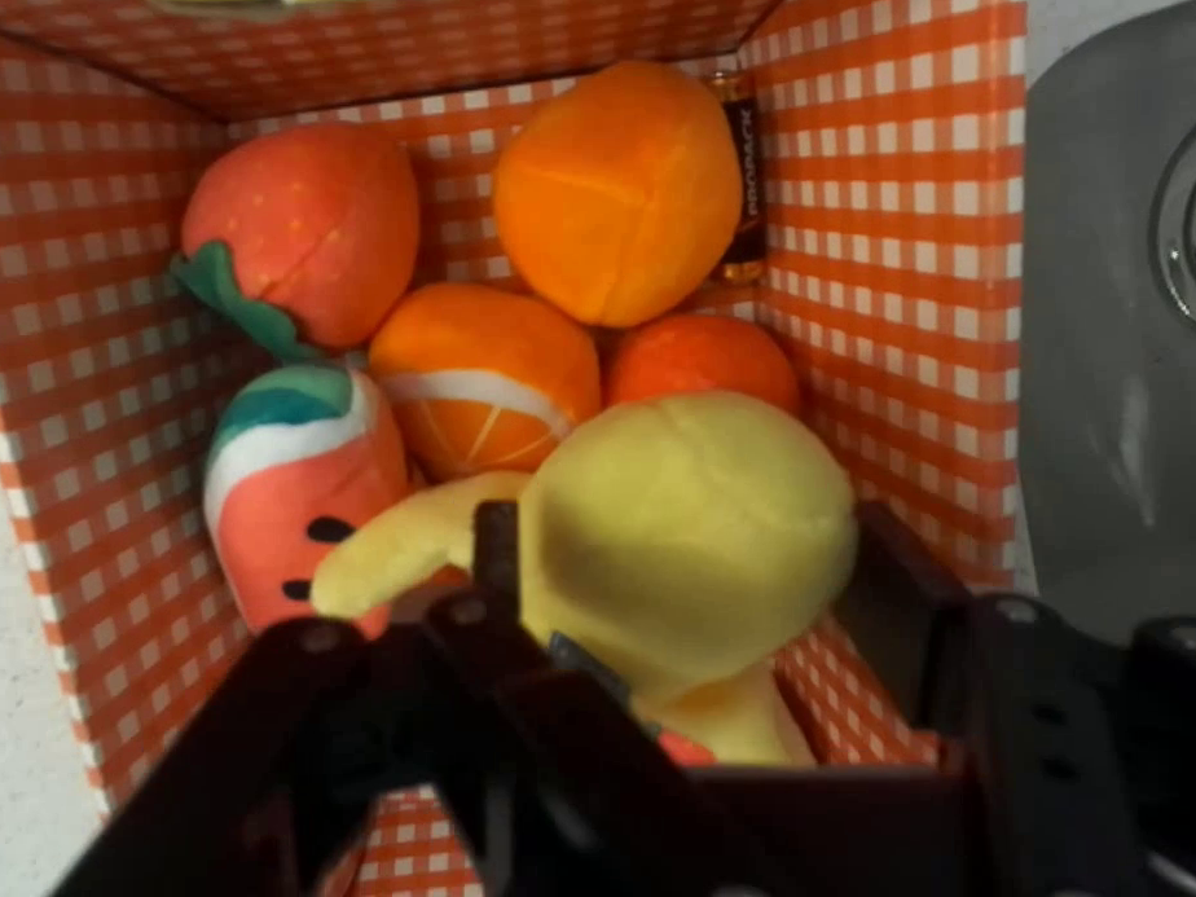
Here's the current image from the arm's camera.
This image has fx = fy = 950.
In pixel coordinates where y counts downward from the top row, which of the strawberry plush near (320, 229) or the banana has the larger y value? Format: JSON
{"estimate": "the banana"}
A tool is carried from the orange plush near (618, 190) straight over to the banana. Does it head left or right in the picture? Format: JSON
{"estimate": "left"}
If the image were rotated 180 degrees, which side would the banana be on, left or right? Format: JSON
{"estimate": "right"}
Rotate this image 180 degrees: would the strawberry plush near (320, 229) then appear lower than the banana? Format: JSON
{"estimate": "yes"}
